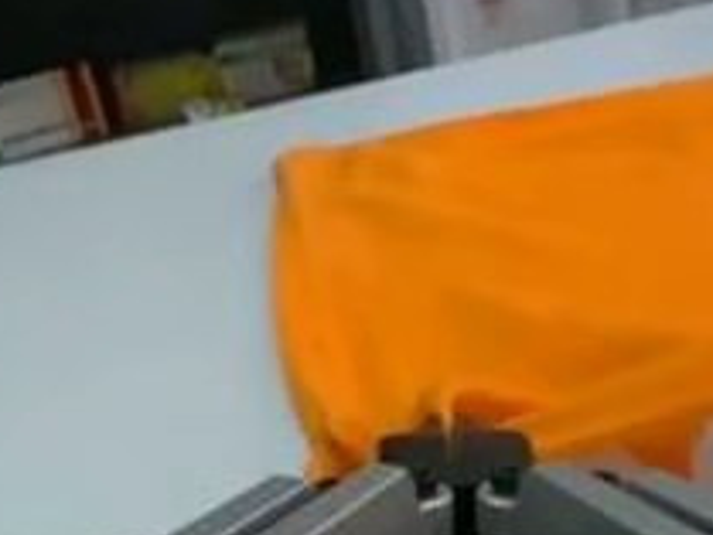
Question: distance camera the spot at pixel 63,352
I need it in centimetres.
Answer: Depth: 41.4 cm.

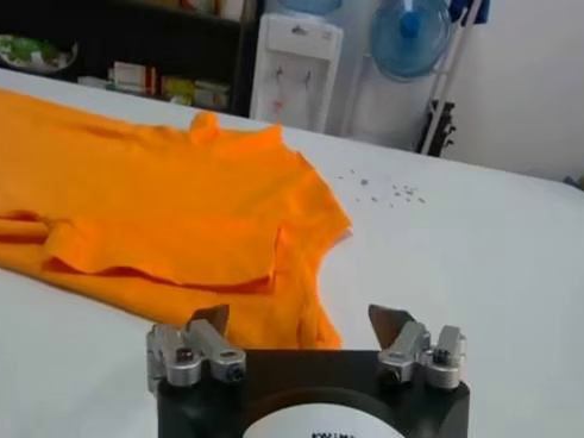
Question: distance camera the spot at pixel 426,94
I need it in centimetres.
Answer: Depth: 175.7 cm.

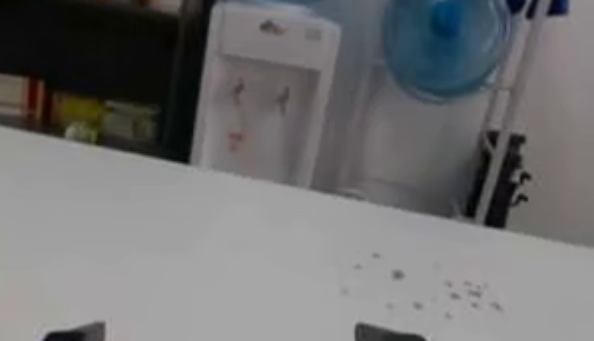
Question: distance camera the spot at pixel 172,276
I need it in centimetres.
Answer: Depth: 41.8 cm.

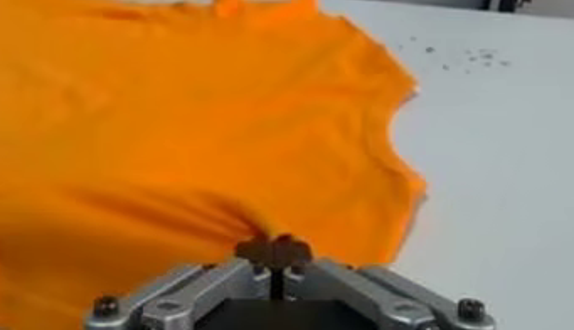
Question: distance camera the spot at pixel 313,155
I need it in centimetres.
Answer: Depth: 36.3 cm.

